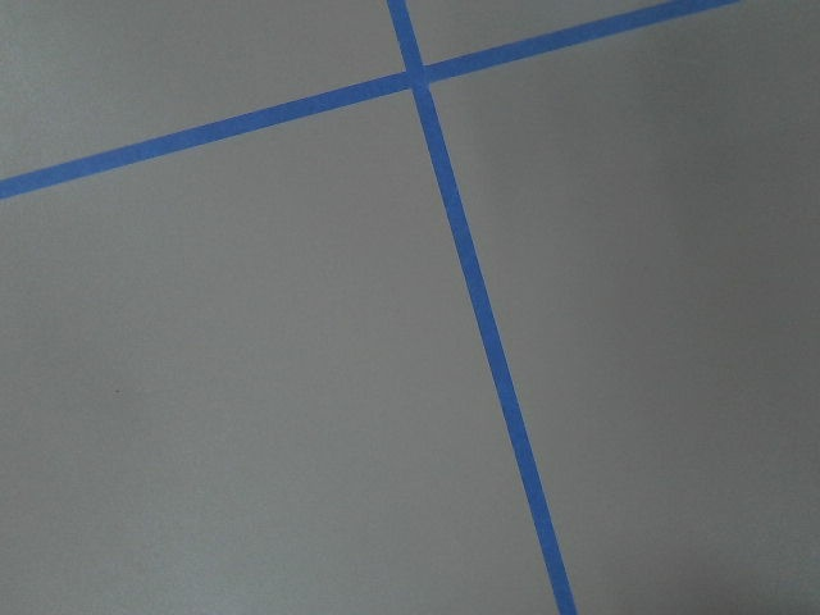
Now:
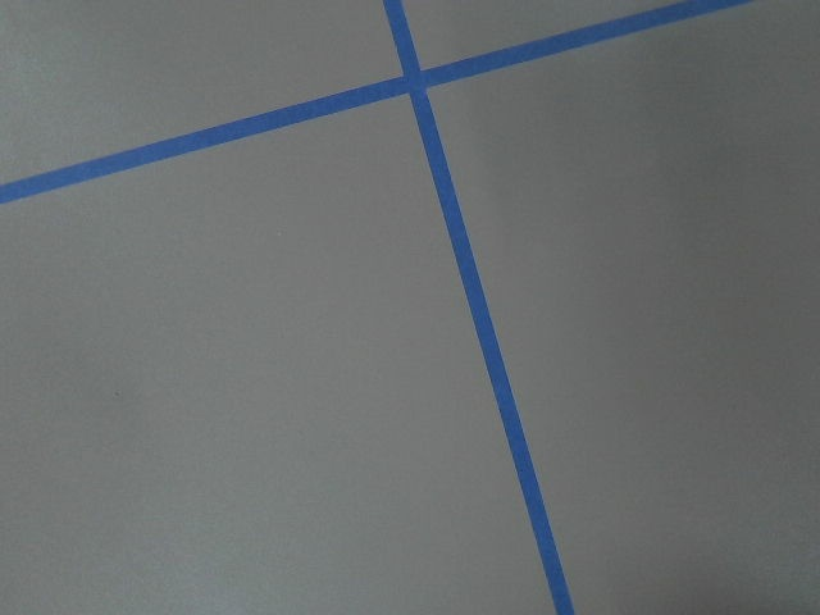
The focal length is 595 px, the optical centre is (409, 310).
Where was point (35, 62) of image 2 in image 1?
[34, 56]
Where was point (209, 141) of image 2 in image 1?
[211, 136]
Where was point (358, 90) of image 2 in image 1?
[360, 85]
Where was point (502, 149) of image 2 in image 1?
[504, 144]
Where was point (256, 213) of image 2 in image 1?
[259, 208]
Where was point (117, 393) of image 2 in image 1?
[120, 389]
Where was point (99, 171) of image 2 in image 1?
[100, 166]
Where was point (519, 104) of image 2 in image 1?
[521, 99]
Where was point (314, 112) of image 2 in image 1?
[316, 107]
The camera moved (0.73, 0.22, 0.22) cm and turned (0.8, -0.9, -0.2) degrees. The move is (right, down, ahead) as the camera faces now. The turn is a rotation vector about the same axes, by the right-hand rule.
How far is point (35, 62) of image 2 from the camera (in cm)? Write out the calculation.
Match in image 1: (34, 56)
Lens distortion: small
Corrected for the turn = (34, 56) rotated by (-0.8, 0.9, 0.2) degrees = (50, 67)
Disparity in x = 50 - 35 = 15 px
Pixels from centre = 50 - 409 = -359 px
Depth = (focal length * move right - pixels from centre * move ahead) / disparity = (595 * 0.73 - (-359) * 0.22) / 15 = (434.35 - (-78.98)) / 15 = 513.33 / 15 = 34.2 cm
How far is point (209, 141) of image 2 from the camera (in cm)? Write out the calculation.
Match in image 1: (211, 136)
Lens distortion: small
Corrected for the turn = (211, 136) rotated by (-0.8, 0.9, 0.2) degrees = (223, 145)
Disparity in x = 223 - 209 = 14 px
Pixels from centre = 223 - 409 = -186 px
Depth = (focal length * move right - pixels from centre * move ahead) / disparity = (595 * 0.73 - (-186) * 0.22) / 14 = (434.35 - (-40.92)) / 14 = 475.27 / 14 = 33.9 cm
